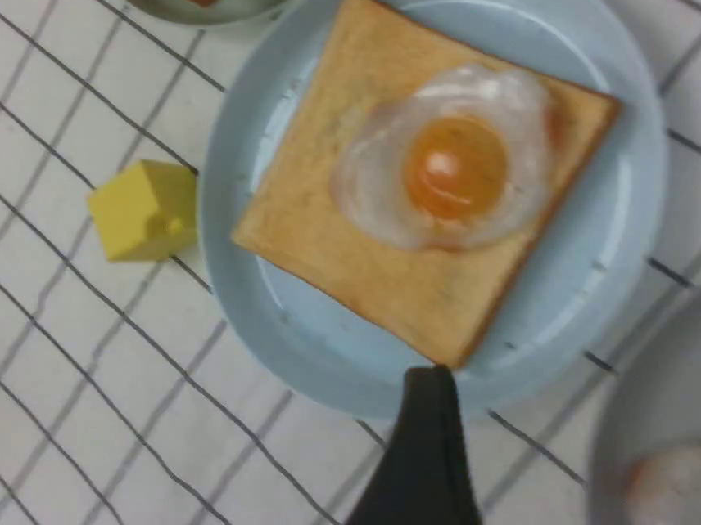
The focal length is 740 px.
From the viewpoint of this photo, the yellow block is 336 mm away.
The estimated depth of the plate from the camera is 281 mm.
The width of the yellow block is 51 mm.
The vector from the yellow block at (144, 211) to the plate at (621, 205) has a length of 202 mm.
